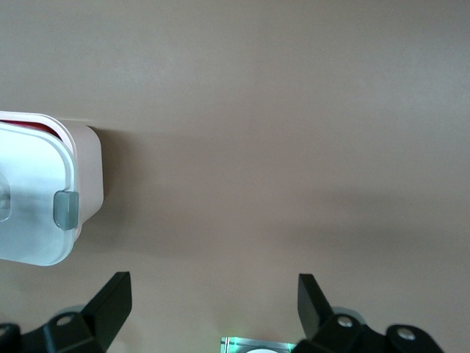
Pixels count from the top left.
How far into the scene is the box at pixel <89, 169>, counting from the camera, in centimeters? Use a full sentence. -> The camera sees the box at pixel <89, 169> at a depth of 52.2 cm.
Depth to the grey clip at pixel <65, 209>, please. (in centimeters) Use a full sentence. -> Along the camera's viewing axis, the grey clip at pixel <65, 209> is 45.1 cm out.
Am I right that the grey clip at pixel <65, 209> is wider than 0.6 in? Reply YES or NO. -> YES.
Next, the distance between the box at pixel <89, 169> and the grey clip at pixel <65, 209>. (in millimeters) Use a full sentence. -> A string stretched from the box at pixel <89, 169> to the grey clip at pixel <65, 209> would measure 97 mm.
